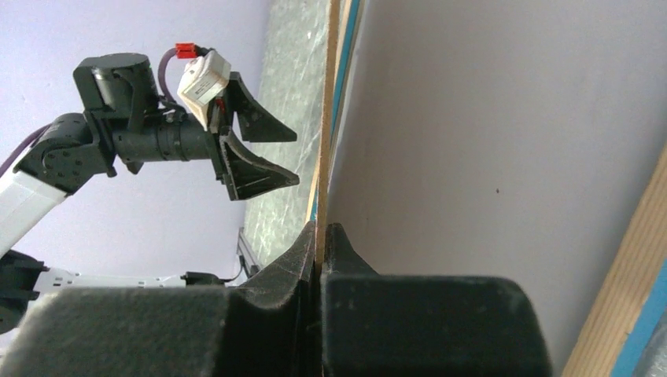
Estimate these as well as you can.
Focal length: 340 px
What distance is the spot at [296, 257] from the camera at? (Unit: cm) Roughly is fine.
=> 10 centimetres.
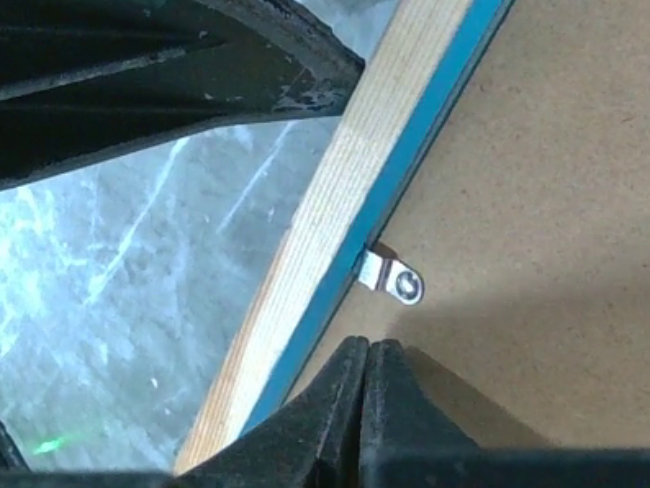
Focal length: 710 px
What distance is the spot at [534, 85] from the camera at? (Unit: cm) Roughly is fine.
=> 12 centimetres.
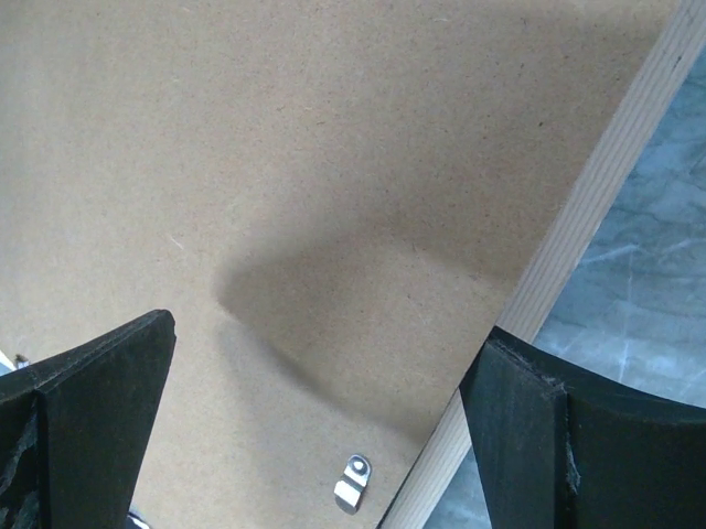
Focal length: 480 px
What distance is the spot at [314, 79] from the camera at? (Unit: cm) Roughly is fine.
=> 14 centimetres.
